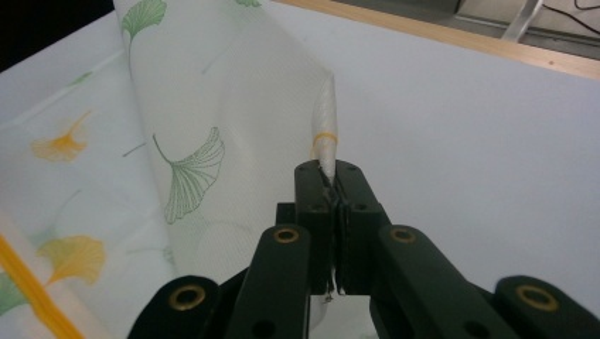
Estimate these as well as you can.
Q: Depth to the point at (595, 134), please.
A: Around 0.216 metres
Q: Give me the range from the camera to the point at (432, 81).
A: Around 0.265 metres
Q: Depth to the point at (576, 117), please.
A: Around 0.226 metres
Q: Determine whether the point at (152, 269) is located at a distance greater than 0.3 metres from the camera. Return a boolean.
A: False
